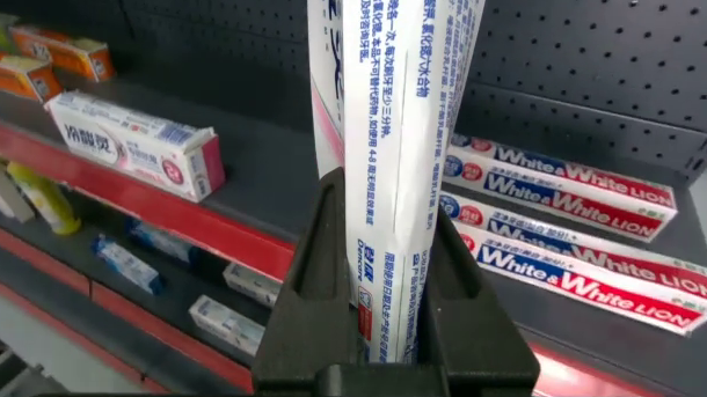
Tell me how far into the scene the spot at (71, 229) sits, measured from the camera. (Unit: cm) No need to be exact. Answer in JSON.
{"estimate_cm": 89}
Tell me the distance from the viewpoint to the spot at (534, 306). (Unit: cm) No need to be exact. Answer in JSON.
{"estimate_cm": 30}
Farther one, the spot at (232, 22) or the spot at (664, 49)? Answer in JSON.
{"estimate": "spot at (232, 22)"}
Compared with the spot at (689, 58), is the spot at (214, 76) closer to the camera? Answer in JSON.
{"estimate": false}
